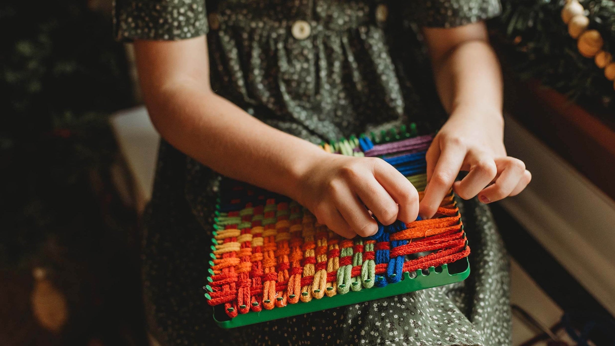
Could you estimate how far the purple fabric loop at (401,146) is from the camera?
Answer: About 49 centimetres.
